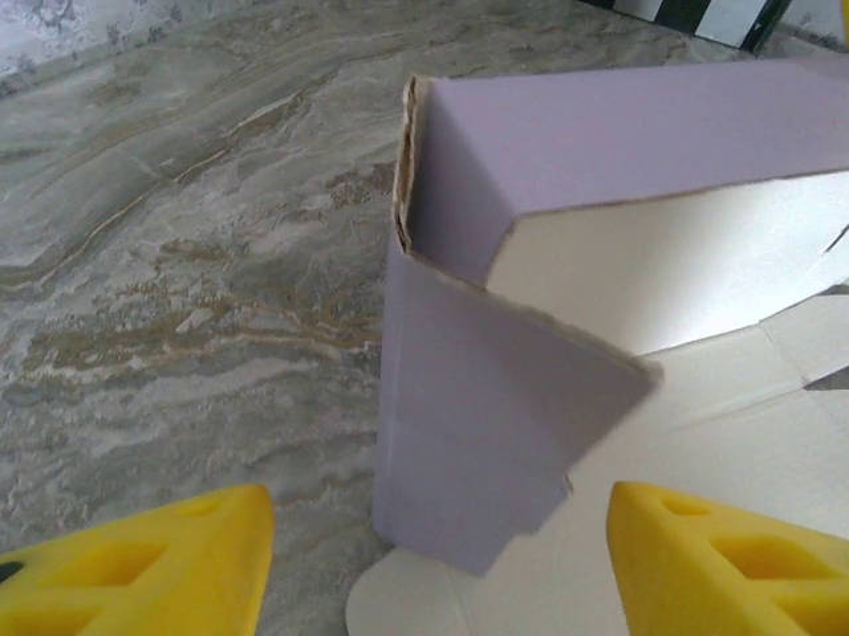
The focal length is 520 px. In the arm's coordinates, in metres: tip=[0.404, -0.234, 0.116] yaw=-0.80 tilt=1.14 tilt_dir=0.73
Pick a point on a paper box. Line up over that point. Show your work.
Paper box: pixel (665, 155)
Spot straight below the gripper: (409, 616)
Offset right in the picture ≈ 0.036 m
Offset up in the picture ≈ 0.049 m
Picture right, in the arm's axes = (cos(yaw), sin(yaw)) = (cos(-0.80), sin(-0.80)) = (0.697, -0.717)
Picture up, in the arm's axes = (-sin(yaw), cos(yaw)) = (0.717, 0.697)
Move = offset right × picture right + offset up × picture up = 0.036 × (0.697, -0.717) + 0.049 × (0.717, 0.697) = (0.060, 0.008) m
Target = tip + move = (0.404, -0.234) + (0.060, 0.008) = (0.464, -0.226) m
Distance to move = √(0.060² + 0.008²) = 0.061 m
Lined up already (within 0.02 m)? 0.061 ≥ 0.02, so no
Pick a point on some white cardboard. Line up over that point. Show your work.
White cardboard: pixel (732, 431)
Spot straight below the gripper: (409, 616)
Offset right in the picture ≈ 0.138 m
Offset up in the picture ≈ 0.074 m
Picture right, in the arm's axes = (cos(yaw), sin(yaw)) = (cos(-0.80), sin(-0.80)) = (0.697, -0.717)
Picture up, in the arm's axes = (-sin(yaw), cos(yaw)) = (0.717, 0.697)
Move = offset right × picture right + offset up × picture up = 0.138 × (0.697, -0.717) + 0.074 × (0.717, 0.697) = (0.149, -0.047) m
Target = tip + move = (0.404, -0.234) + (0.149, -0.047) = (0.553, -0.281) m
Distance to move = √(0.149² + (-0.047)²) = 0.156 m
Lined up already (within 0.02 m)? 0.156 ≥ 0.02, so no
